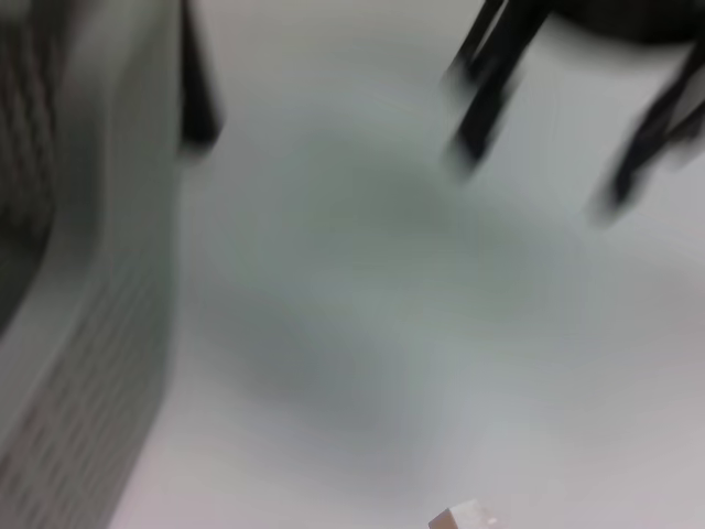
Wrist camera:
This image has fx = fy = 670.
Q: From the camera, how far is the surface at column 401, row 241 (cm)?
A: 33.7 cm
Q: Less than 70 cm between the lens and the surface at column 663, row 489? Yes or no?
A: Yes
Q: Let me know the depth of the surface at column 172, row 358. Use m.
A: 0.284 m
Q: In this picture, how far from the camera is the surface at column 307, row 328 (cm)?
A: 30.3 cm
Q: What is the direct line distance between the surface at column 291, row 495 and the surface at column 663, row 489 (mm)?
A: 162 mm
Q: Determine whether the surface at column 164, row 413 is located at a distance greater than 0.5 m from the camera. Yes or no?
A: No
